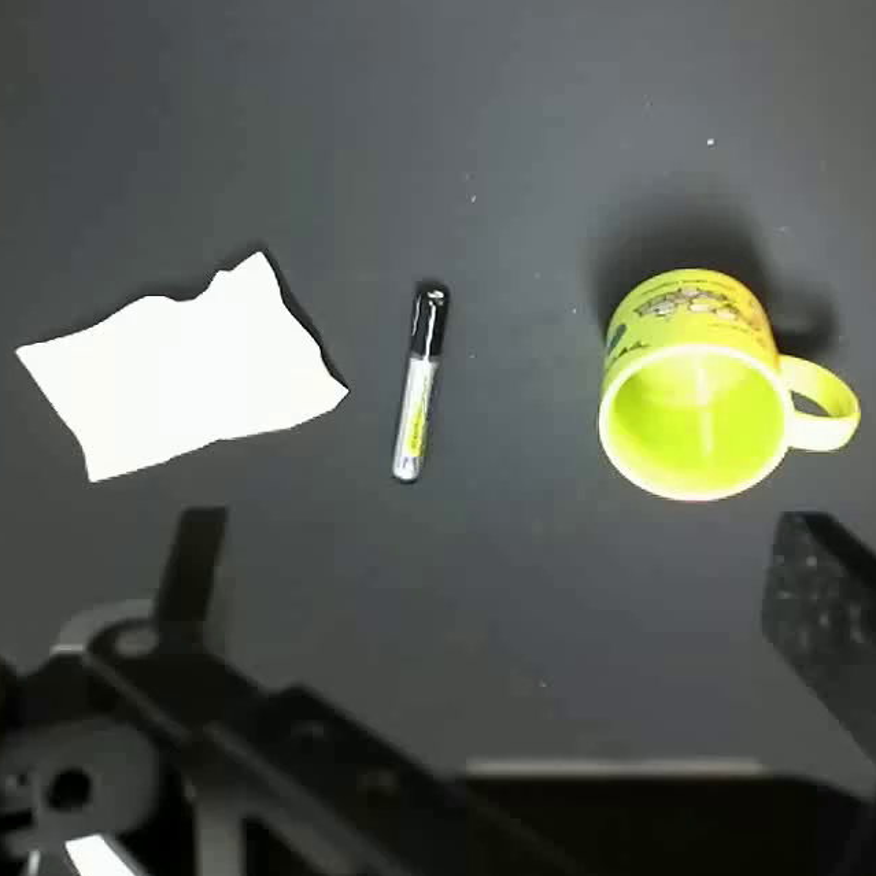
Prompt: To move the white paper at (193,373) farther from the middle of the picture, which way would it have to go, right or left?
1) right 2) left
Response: 2

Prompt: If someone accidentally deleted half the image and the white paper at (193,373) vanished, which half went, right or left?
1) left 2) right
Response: 1

